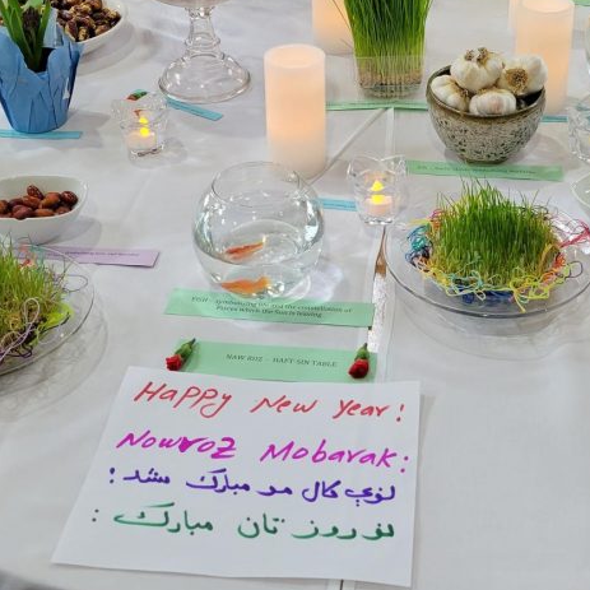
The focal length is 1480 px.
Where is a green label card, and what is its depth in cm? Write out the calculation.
Position in the image: (266, 307)
Endpoints: (167, 302), (371, 315)
Apparent size = √((371 − 167)² + (315 − 302)²) = 204 px
Real size ≈ 20.7 cm
Depth = focal length × real size ÷ apparent size = 1480 × 20.7 ÷ 204 = 150.2 cm
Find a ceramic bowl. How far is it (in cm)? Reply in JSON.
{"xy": [84, 45], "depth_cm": 198.3}
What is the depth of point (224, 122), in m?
1.85
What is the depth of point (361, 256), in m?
1.58
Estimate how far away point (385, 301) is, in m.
1.51
